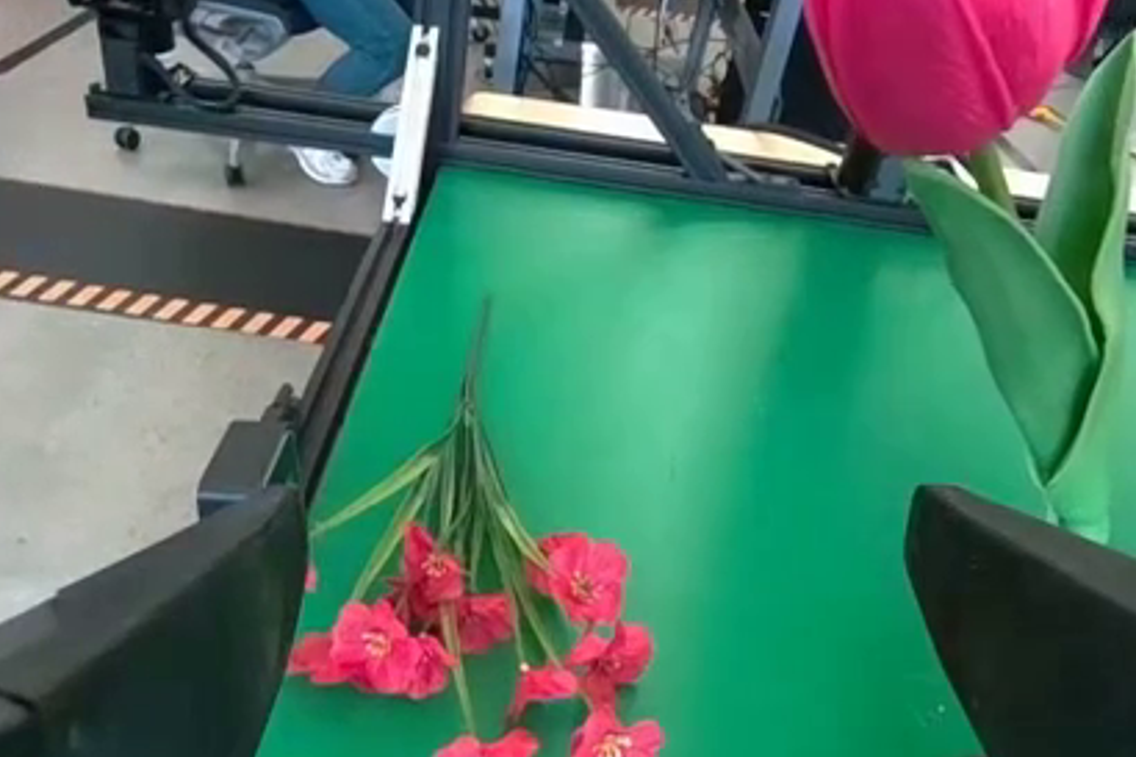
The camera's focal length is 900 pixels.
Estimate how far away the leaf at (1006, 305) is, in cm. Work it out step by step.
Real span ≈ 1.6 cm
Edges: (974, 320), (1063, 281)
Span in pixels = √((1063 − 974)² + (320 − 281)²) = 97 px
Depth = focal length × real span ÷ span in pixels = 900 × 1.6 ÷ 97 = 14.8 cm
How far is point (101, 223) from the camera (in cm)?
231.0
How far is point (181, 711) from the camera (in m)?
0.07
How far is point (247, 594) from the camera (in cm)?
8.6
